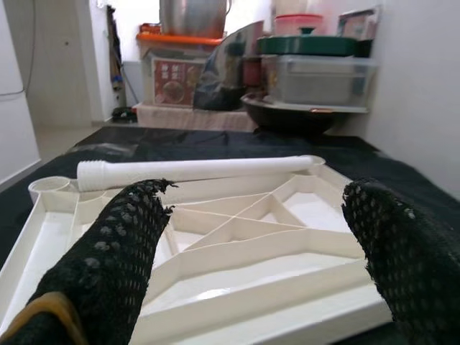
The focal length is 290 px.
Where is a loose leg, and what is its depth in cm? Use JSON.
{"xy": [195, 172], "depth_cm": 45.7}
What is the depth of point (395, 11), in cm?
77.1
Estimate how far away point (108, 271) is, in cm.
6.1
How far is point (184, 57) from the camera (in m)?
1.136
